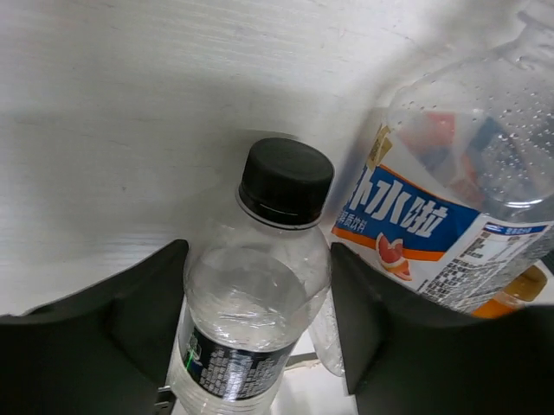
In a left-right flipped copy of this picture, which side would the blue-labelled bottle at (433, 215) be on relative to the small bottle at (251, 302), right or left? Answer in JSON.
Answer:
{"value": "left"}
If the photo is trimmed a little at a time from the bottom, which of the small bottle at (251, 302) or the blue-labelled bottle at (433, 215) gets cut off first? Answer in JSON.
Answer:
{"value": "the small bottle"}
Rotate the picture 270 degrees clockwise. Does the blue-labelled bottle at (433, 215) end up below or above the small bottle at (251, 302)? Answer in JSON.
Answer:
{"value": "above"}
